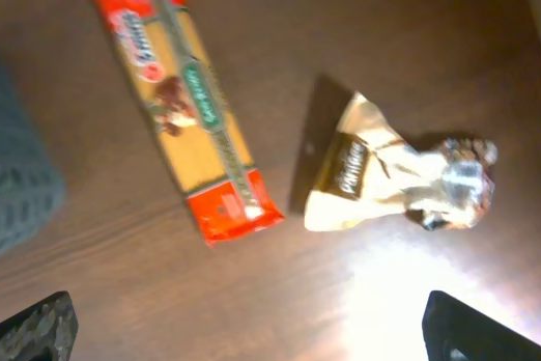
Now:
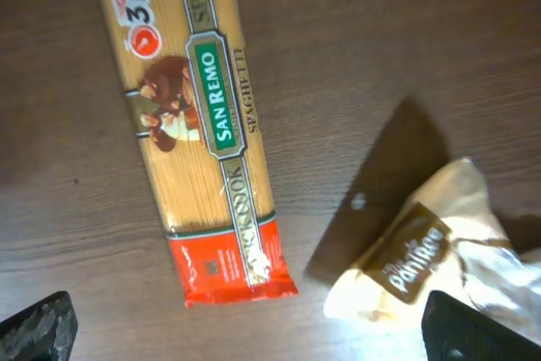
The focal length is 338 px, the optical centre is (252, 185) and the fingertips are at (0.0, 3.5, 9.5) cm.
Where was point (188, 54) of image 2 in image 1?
[180, 74]
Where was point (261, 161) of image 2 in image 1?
[238, 130]
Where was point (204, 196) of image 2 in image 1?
[206, 161]
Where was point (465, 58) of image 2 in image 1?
[349, 42]
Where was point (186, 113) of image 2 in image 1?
[185, 110]
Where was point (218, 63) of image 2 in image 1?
[199, 76]
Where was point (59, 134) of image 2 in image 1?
[101, 148]
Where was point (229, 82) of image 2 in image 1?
[208, 86]
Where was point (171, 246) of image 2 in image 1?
[189, 203]
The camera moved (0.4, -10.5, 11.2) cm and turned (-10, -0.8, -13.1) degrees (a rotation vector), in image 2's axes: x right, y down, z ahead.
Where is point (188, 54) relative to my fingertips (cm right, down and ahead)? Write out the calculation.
Same point in image 1: (180, 74)
Lens distortion: small
With the camera's turn undone = (180, 74) rotated by (10, 0.8, 13.1) degrees = (215, -10)
Disparity in y = -10 - 54 = -64 px
Pixels from centre = -10 - 185 = -195 px
Depth = (focal length * move down - pixels from centre * move ahead) / disparity = (338 * (-10.5) - (-195) * 11.2) / (-64) = (-3549 - (-2184)) / (-64) = -1365 / (-64) = 21.3 cm
Right of the camera = (x - centre x) * depth / focal length = (188 - 252) * 21.3 / 338 = -4.0 cm
Down from the camera = (y - centre y) * depth / focal length = (54 - 185) * 21.3 / 338 = -8.3 cm
Offset = (right, down, depth) - fingertips = (-4.0, -8.3, 21.3) - (0.0, 3.5, 9.5) = (-4.0, -11.8, 11.8) cm
Between the fingers? no
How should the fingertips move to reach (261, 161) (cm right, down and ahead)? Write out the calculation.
Same point in image 1: (238, 130)
Lens distortion: small
With the camera's turn undone = (238, 130) rotated by (10, 0.8, 13.1) degrees = (263, 66)
Disparity in y = 66 - 161 = -95 px
Pixels from centre = 66 - 185 = -119 px
Depth = (focal length * move down - pixels from centre * move ahead) / disparity = (338 * (-10.5) - (-119) * 11.2) / (-95) = (-3549 - (-1332.8)) / (-95) = -2216.2 / (-95) = 23.3 cm
Right of the camera = (x - centre x) * depth / focal length = (261 - 252) * 23.3 / 338 = 0.6 cm
Down from the camera = (y - centre y) * depth / focal length = (161 - 185) * 23.3 / 338 = -1.7 cm
Offset = (right, down, depth) - fingertips = (0.6, -1.7, 23.3) - (0.0, 3.5, 9.5) = (0.6, -5.2, 13.8) cm
Between the fingers? no
